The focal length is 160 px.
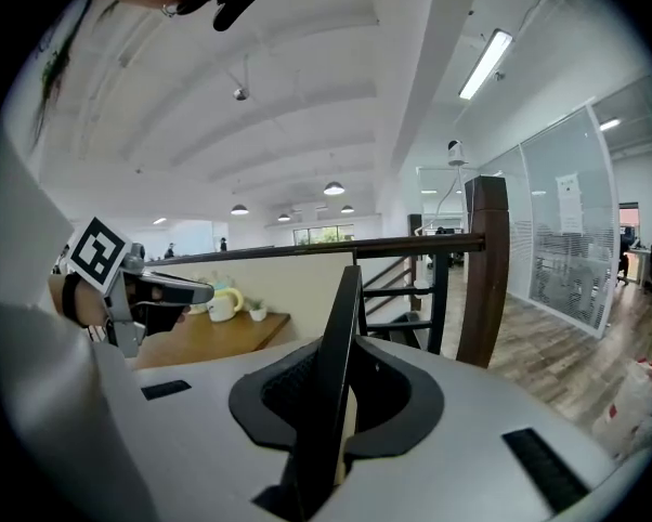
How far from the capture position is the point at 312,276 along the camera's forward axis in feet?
2.11

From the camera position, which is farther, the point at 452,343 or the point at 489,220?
the point at 452,343

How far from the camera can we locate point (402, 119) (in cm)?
122.8

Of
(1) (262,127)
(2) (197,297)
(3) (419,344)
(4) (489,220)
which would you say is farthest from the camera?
(1) (262,127)

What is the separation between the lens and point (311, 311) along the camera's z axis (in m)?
0.67

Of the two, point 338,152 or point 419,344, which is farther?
point 338,152

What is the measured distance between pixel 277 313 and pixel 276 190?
245.36 inches

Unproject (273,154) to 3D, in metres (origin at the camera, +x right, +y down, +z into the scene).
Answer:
(-1.561, -3.059, 4.114)

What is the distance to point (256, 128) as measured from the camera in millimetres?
3007

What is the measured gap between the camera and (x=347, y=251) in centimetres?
60.3

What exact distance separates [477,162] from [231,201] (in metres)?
7.66

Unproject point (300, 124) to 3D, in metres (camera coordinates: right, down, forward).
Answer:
(-0.620, -3.047, 2.977)

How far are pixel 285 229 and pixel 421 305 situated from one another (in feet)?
18.22

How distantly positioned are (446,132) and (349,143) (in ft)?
7.79

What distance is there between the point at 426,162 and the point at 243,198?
6363 mm

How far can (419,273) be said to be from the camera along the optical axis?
689mm

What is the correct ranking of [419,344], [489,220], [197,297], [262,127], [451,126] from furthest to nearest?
[262,127]
[451,126]
[419,344]
[489,220]
[197,297]

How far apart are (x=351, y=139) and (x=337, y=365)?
4.67 metres

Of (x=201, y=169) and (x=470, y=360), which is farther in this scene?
(x=201, y=169)

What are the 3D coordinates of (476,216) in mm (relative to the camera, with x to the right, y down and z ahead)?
(693, -206, 567)

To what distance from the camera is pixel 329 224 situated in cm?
582.8

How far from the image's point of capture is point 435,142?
243.6 cm

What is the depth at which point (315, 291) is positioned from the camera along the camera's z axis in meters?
0.65
